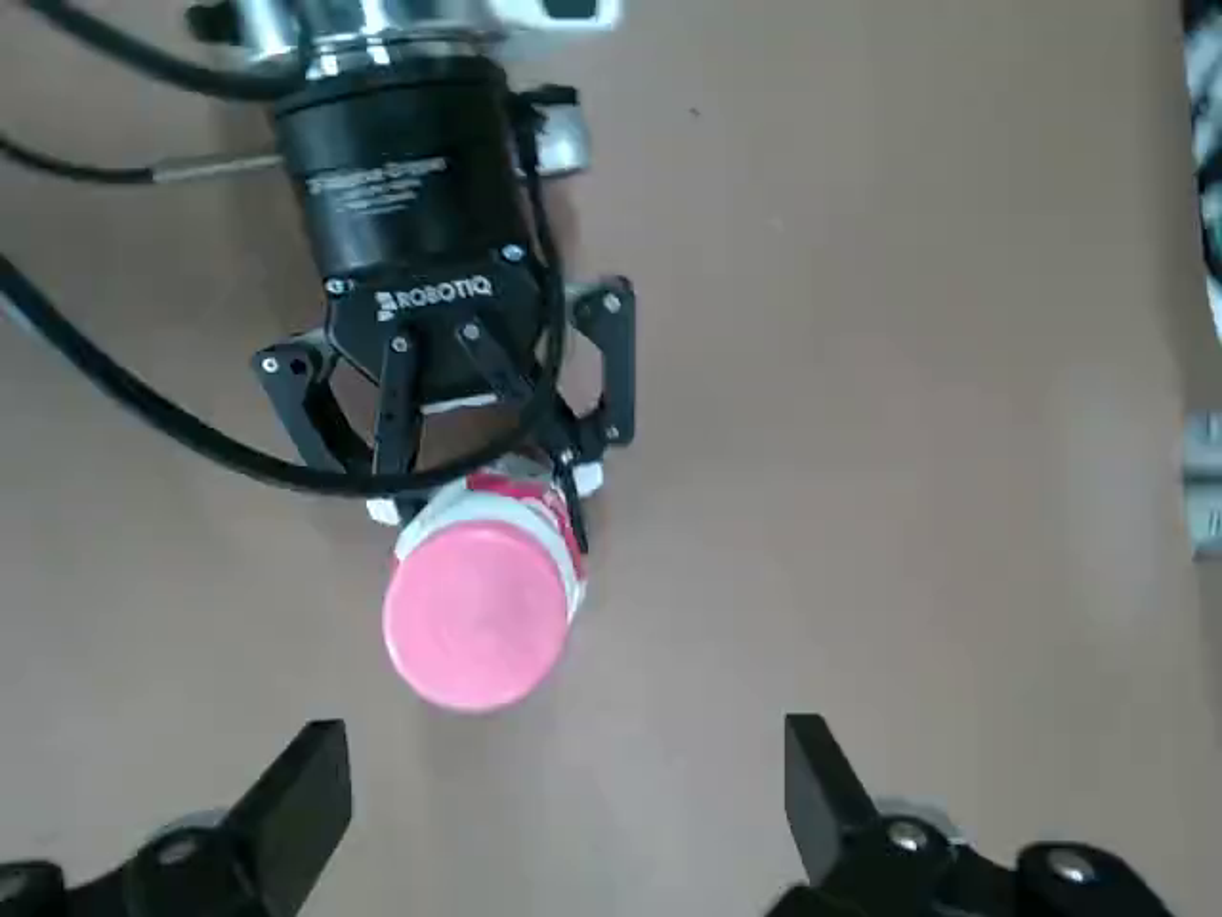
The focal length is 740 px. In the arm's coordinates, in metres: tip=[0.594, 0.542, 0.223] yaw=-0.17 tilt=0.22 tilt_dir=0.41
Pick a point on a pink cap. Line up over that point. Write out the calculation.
Pink cap: pixel (478, 602)
Spot straight below the gripper: (520, 574)
Gap right in the image ≈ -0.019 m
Gap up in the image ≈ 0.022 m (as if seen from straight overhead; perspective puts the point's pixel below the landing spot)
Image right, in the arm's axes = (cos(yaw), sin(yaw)) = (cos(-0.17), sin(-0.17)) = (0.986, -0.169)
Image up, in the arm's axes = (-sin(yaw), cos(yaw)) = (0.169, 0.986)
Move = gap right × image right + gap up × image up = -0.019 × (0.986, -0.169) + 0.022 × (0.169, 0.986) = (-0.015, 0.025) m
New position = tip + move = (0.594, 0.542) + (-0.015, 0.025) = (0.579, 0.567) m
Distance to move = √((-0.015)² + 0.025²) = 0.029 m
Lined up before the move (within 0.02 m)? 0.029 ≥ 0.02, so no
